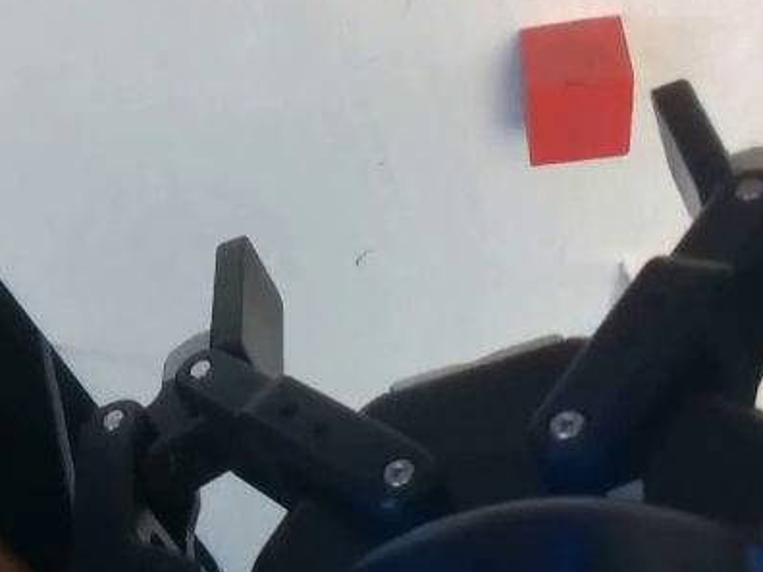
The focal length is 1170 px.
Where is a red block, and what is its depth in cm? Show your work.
Location: (575, 91)
Endpoints: (572, 23), (585, 161)
Size in the image = sqrt((585 - 572)**2 + (161 - 23)**2) = 139 px
True size ~ 6.8 cm
Depth = focal length * true size / size in the image = 1170 * 6.8 / 139 = 57.2 cm
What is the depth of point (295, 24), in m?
0.598
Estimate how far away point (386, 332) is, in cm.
76.2
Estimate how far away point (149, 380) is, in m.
0.812
